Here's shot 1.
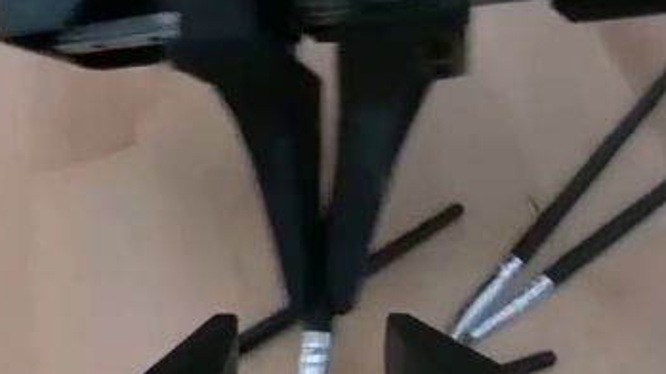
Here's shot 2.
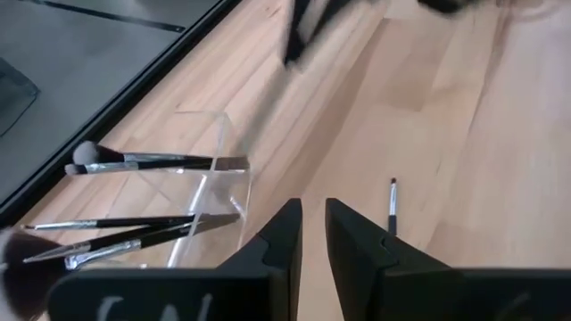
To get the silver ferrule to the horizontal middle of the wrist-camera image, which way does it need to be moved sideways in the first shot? Left
